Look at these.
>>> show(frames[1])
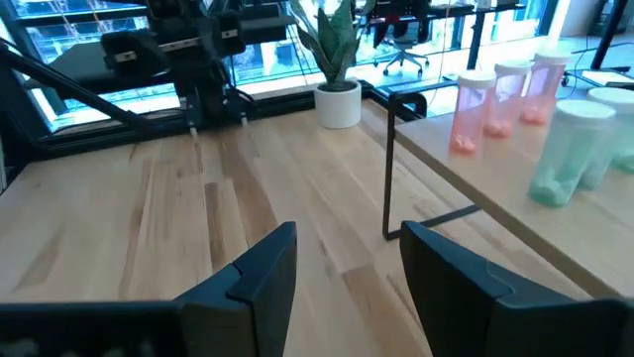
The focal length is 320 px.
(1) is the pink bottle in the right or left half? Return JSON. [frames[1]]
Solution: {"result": "right"}
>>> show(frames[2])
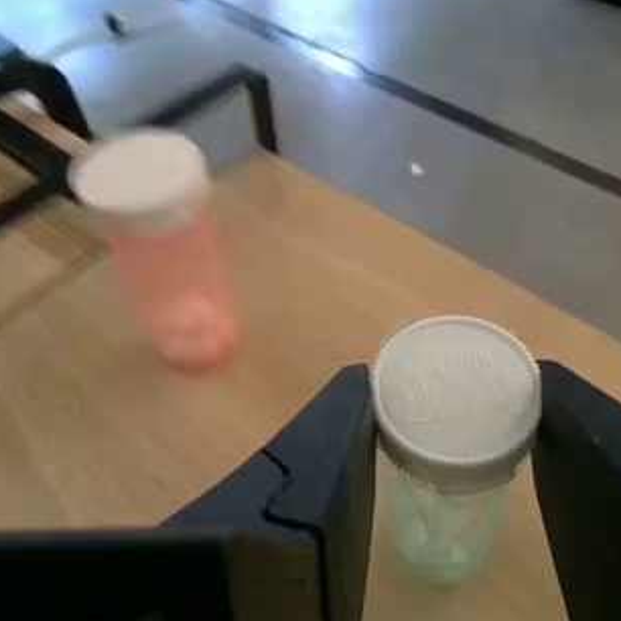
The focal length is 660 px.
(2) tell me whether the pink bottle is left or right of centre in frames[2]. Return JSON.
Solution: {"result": "left"}
